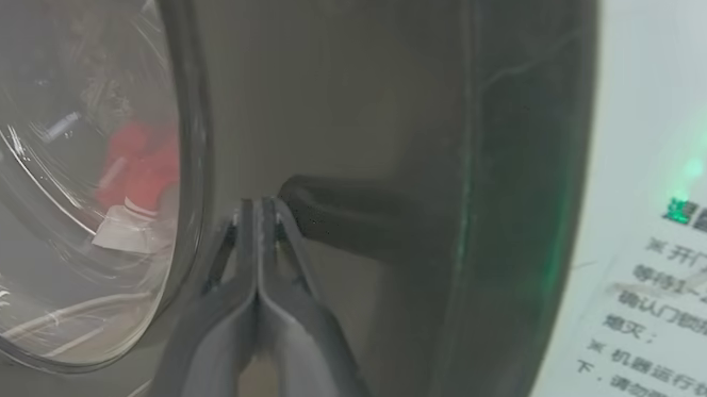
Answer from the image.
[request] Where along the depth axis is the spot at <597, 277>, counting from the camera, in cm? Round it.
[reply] Maybe 12 cm.
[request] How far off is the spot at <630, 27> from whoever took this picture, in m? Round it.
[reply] Depth: 0.10 m.
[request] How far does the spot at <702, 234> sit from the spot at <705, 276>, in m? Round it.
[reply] About 0.01 m apart.
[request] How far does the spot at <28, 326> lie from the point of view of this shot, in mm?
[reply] Somewhere near 239 mm.
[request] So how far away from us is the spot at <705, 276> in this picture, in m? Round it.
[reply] Close to 0.11 m.
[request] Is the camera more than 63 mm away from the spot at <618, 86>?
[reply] yes
